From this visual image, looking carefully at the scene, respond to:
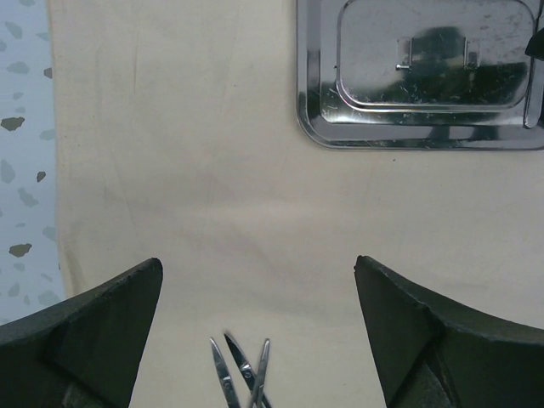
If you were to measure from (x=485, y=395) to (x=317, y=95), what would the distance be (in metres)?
0.250

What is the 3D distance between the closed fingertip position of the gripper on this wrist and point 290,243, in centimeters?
14.6

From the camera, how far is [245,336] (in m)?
0.301

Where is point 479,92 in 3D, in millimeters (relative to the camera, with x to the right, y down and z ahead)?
(176, -99, 285)

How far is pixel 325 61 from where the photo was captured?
27.4 centimetres

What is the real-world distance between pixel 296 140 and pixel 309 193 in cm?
4.7

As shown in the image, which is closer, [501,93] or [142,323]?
[142,323]

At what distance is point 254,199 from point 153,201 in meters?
0.086

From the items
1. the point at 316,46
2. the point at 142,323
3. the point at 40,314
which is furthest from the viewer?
the point at 316,46

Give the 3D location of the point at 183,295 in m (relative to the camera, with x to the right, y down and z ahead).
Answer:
(-0.084, 0.079, 0.293)

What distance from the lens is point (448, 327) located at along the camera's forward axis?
7.3 cm

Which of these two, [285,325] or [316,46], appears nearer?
[316,46]

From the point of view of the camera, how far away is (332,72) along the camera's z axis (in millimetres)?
275

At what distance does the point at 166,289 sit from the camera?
0.292 metres

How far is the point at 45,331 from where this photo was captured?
7.4 cm

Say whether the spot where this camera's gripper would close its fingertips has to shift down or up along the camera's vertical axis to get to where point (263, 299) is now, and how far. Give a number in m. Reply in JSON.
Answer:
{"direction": "down", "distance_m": 0.059}

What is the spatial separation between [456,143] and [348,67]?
11.5cm

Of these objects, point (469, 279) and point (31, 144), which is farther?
point (469, 279)

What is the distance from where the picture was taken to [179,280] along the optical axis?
0.291m

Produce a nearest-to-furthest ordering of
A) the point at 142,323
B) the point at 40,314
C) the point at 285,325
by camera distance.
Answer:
the point at 40,314 < the point at 142,323 < the point at 285,325

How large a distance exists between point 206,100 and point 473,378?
262mm

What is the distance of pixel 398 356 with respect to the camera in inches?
3.95

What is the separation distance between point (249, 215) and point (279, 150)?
0.062m

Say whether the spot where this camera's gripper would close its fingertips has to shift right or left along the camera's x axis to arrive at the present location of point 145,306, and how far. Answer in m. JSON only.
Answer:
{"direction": "left", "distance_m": 0.043}

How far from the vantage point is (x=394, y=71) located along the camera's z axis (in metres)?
0.279

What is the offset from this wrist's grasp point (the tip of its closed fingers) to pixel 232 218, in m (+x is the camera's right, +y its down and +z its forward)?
(-0.031, -0.015, 0.139)

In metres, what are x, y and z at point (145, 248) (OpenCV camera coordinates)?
(-0.114, 0.036, 0.285)
